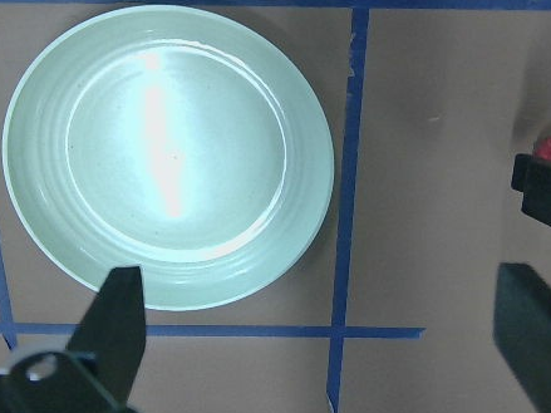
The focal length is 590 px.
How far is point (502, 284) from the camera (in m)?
0.140
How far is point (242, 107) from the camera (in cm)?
35.7
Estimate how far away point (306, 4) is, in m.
0.340
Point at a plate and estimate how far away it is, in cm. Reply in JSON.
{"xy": [167, 146], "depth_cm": 36.6}
